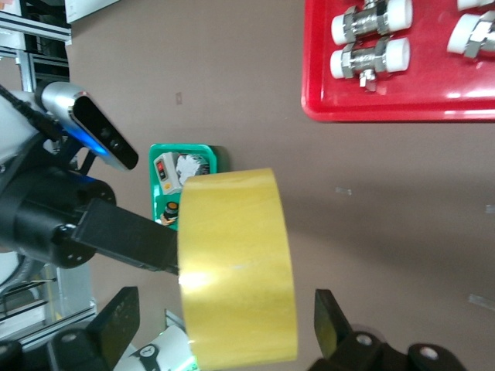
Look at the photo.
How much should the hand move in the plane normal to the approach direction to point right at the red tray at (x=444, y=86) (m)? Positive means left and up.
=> [-0.27, 0.17]
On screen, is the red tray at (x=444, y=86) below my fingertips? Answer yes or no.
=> No.
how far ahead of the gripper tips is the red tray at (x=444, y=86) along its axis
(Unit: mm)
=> 251
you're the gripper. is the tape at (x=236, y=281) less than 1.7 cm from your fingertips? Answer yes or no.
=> No.
